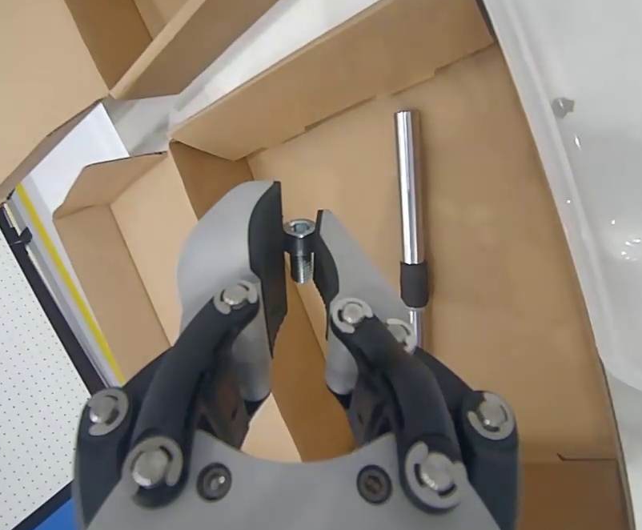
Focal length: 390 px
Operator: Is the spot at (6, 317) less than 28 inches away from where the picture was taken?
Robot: No.
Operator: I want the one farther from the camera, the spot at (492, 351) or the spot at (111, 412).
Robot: The spot at (492, 351).
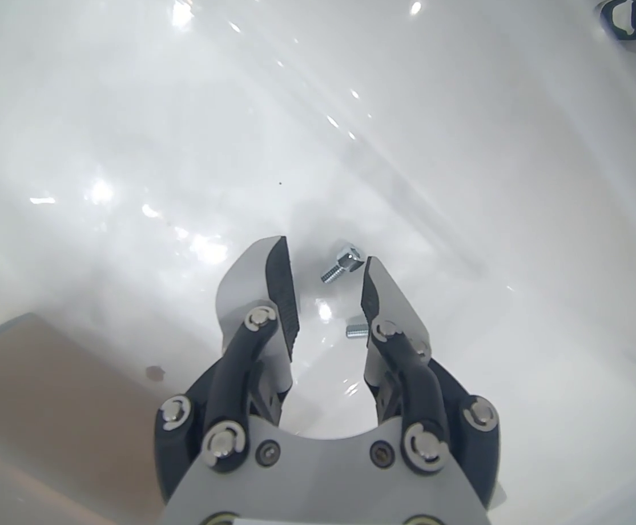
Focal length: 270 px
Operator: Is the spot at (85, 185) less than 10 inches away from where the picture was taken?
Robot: Yes.
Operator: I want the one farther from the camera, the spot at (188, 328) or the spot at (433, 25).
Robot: The spot at (188, 328).
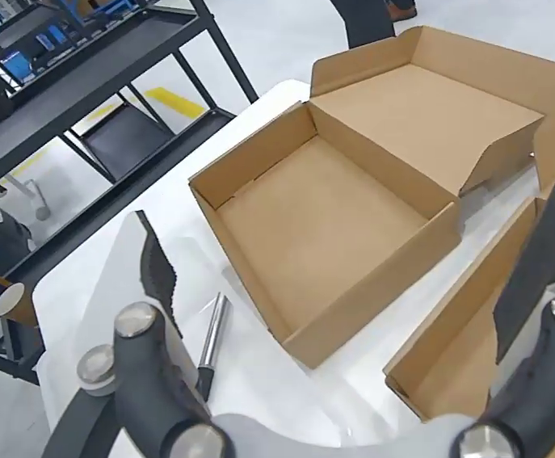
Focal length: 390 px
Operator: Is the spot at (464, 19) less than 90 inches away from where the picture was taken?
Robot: Yes.
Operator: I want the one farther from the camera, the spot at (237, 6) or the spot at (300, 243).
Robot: The spot at (237, 6).
